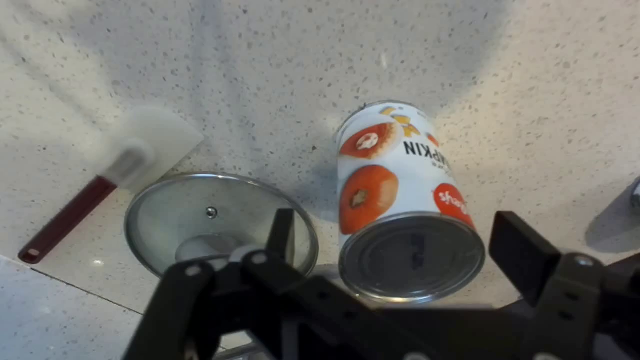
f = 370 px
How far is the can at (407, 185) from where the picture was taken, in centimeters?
18.1 cm

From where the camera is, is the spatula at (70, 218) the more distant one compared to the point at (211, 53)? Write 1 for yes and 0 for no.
1

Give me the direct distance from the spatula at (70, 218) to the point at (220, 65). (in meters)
0.206 m

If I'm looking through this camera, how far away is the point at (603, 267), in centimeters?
11.3 cm

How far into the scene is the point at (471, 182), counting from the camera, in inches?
11.8 in

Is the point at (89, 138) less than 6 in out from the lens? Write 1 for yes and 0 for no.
0

